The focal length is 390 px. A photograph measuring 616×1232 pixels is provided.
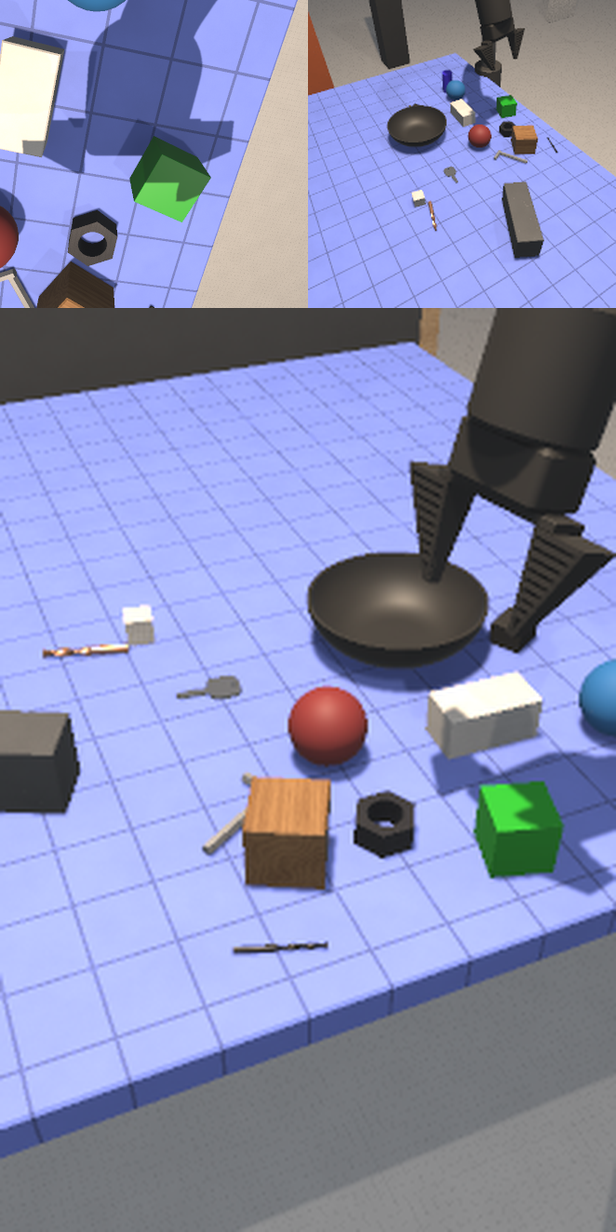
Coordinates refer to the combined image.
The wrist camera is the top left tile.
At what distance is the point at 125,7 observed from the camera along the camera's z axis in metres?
0.276

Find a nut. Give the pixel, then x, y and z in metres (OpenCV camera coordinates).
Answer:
(92, 249), at (-0.054, 0.083, 0.331)

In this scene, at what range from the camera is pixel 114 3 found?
9.30 inches

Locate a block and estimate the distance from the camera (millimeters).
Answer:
[168,180], 282 millimeters

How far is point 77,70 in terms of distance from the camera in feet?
0.940

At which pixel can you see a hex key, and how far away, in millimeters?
(15,286), 337 millimeters

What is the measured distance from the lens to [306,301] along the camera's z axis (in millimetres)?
1546

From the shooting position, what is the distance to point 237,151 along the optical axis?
32.9 cm

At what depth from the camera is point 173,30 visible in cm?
28.7

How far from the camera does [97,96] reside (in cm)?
29.5

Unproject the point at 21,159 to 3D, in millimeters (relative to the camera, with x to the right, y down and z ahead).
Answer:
(-107, 4, 304)

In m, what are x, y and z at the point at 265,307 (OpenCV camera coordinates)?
(0.431, 0.597, 1.531)

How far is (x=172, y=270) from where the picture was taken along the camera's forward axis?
1.192 ft
